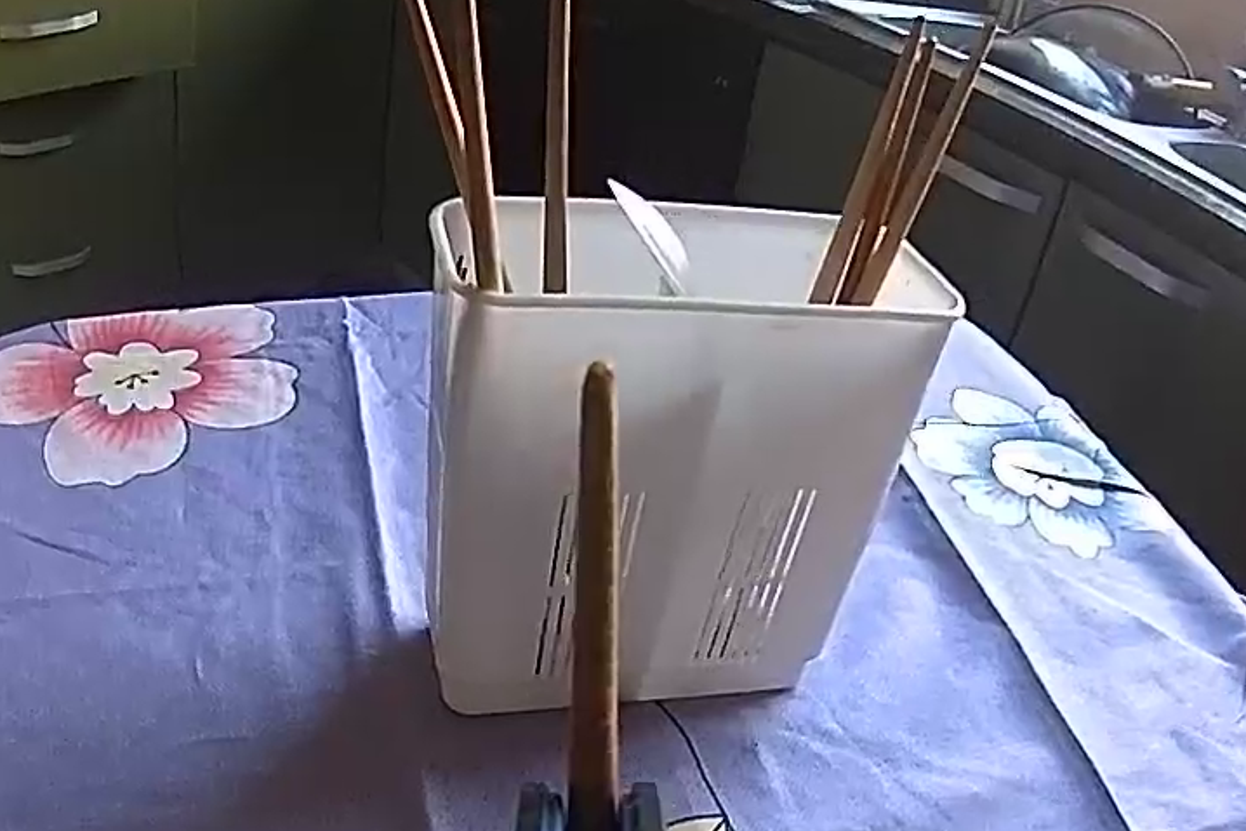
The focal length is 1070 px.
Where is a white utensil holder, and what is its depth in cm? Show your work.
Pixel: (682, 480)
Opposite edges: (426, 455), (897, 462)
Size in pixels = sqrt((897 - 426)^2 + (462 - 455)^2) = 471 px
Real size: about 13.9 cm
Distance = focal length * real size / size in pixels = 1070 * 13.9 / 471 = 31.6 cm
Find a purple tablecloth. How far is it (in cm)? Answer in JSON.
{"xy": [108, 637], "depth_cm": 35.8}
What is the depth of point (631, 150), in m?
1.323
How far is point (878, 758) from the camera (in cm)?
36.5
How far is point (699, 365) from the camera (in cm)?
27.3
